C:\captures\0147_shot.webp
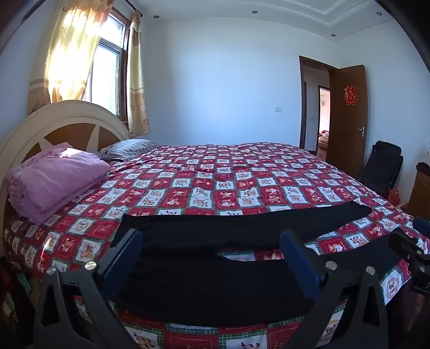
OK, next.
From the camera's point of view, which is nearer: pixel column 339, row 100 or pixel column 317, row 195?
Pixel column 317, row 195.

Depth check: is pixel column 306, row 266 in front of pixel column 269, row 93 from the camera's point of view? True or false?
True.

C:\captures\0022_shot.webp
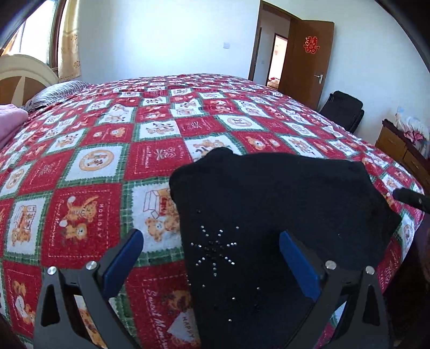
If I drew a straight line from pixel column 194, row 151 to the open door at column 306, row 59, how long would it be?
Approximately 9.5 feet.

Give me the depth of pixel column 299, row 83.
Approximately 6.7 feet.

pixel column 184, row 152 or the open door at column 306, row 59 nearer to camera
Pixel column 184, row 152.

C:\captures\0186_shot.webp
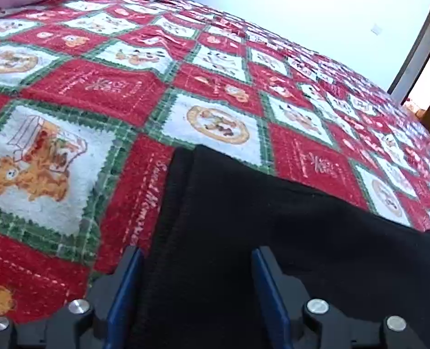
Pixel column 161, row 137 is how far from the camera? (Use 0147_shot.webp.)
Approximately 8.1 feet.

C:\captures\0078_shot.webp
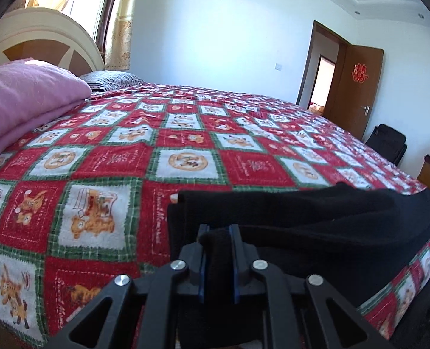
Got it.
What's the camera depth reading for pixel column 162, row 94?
Approximately 2.4 feet.

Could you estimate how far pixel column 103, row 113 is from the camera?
Approximately 1.3 feet.

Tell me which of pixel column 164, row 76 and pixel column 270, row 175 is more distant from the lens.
Pixel column 164, row 76.

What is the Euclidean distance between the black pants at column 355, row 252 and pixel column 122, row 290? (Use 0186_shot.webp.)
Approximately 0.4 feet.

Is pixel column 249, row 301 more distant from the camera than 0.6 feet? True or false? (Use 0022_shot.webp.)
False.

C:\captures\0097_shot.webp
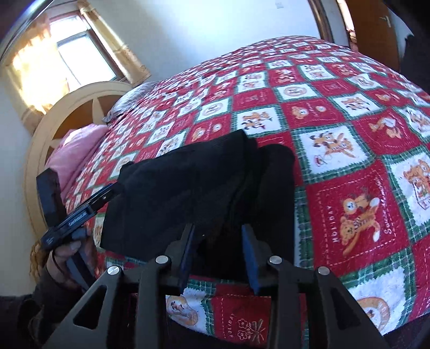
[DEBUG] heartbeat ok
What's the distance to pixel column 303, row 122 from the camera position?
Approximately 0.7 feet.

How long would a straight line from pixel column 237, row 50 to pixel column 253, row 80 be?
Approximately 3.2 feet.

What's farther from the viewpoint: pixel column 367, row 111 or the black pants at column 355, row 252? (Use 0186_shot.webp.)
Pixel column 367, row 111.

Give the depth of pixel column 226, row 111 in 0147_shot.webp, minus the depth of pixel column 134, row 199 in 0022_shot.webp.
7.1 feet.

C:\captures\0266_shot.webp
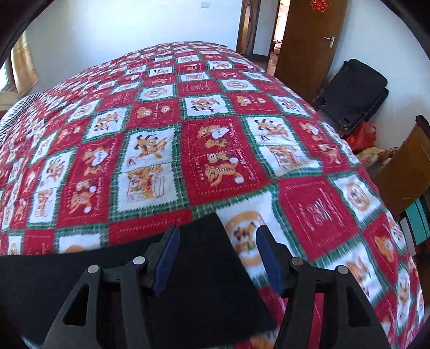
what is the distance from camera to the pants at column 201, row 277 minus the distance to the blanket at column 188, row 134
Approximately -0.4 feet.

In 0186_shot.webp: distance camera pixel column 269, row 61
Approximately 1.7 feet.

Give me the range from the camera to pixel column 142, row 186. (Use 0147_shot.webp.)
Approximately 2.3 feet.

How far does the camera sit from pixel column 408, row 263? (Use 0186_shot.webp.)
Approximately 0.5 feet.

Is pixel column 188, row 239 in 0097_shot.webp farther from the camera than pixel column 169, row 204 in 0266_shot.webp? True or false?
False.

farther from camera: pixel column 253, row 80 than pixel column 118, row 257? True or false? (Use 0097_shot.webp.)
True.

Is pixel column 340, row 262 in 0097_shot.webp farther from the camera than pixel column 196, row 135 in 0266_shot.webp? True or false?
False.

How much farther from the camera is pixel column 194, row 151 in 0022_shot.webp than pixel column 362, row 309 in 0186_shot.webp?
0.3 feet.

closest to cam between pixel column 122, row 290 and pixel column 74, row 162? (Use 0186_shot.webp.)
Pixel column 122, row 290.

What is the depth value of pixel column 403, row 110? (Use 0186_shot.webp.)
Approximately 3.6 feet.

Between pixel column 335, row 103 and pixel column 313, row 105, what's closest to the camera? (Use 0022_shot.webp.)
Pixel column 335, row 103.

